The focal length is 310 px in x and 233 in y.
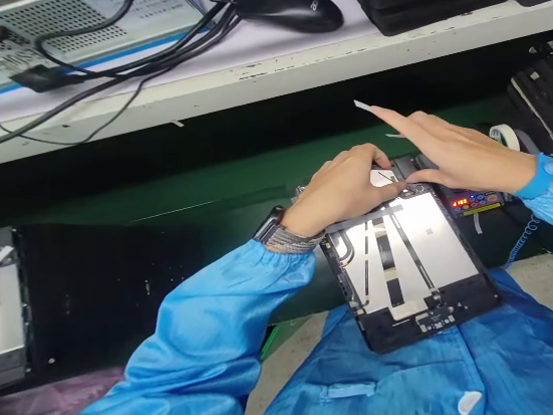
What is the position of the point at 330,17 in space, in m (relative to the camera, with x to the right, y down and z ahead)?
(0.050, -0.273, 0.316)

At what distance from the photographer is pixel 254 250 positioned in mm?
315

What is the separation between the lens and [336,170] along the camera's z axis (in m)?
0.30

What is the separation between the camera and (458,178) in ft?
0.87

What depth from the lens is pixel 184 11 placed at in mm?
379

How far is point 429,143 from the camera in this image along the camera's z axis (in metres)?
0.27

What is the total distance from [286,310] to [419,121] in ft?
2.21

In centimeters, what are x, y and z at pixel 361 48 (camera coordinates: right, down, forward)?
(8.2, -22.4, 30.6)

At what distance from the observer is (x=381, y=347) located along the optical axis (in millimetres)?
325

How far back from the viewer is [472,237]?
1.951 feet

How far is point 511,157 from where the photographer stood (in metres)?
0.24

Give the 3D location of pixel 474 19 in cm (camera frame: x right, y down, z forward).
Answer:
(19.5, -26.2, 25.7)

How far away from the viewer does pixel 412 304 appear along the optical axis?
1.066 ft
